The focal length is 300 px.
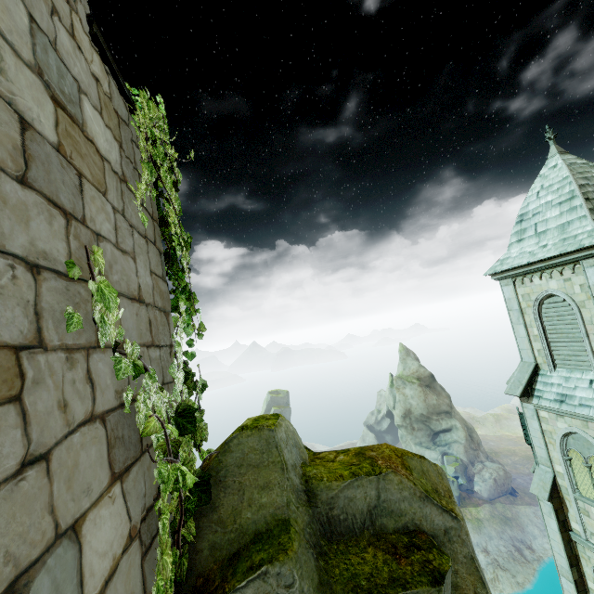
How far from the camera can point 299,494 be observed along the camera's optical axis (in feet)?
7.72

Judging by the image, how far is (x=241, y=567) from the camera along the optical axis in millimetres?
1966

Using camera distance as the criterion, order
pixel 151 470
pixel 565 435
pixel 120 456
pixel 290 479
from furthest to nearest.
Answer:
pixel 565 435, pixel 290 479, pixel 151 470, pixel 120 456

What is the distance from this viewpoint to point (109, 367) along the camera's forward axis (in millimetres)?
1725

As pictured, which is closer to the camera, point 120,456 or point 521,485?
point 120,456

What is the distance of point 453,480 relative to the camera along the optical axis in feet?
176

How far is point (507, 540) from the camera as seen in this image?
47.5 meters

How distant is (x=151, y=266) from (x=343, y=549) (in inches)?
113

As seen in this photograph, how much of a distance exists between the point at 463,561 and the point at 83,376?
2.94 m

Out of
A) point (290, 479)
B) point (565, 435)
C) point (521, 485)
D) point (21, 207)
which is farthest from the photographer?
point (521, 485)

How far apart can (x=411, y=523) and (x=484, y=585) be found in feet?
2.08

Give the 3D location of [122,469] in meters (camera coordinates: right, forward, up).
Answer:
(-0.98, 1.68, -0.97)

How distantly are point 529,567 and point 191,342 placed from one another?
67.9 m

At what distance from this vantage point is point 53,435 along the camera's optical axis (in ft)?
3.87

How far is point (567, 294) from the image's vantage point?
12.8 m

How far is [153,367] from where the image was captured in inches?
96.8

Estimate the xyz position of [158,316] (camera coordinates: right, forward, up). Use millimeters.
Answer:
(-1322, 2830, -190)

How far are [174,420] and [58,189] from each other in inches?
69.4

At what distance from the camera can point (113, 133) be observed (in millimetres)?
2494

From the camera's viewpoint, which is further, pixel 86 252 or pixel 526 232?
pixel 526 232

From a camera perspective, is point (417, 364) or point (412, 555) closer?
point (412, 555)

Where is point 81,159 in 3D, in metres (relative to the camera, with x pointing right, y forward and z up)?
(-1.33, 1.83, 0.85)

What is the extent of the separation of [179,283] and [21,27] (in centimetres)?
245
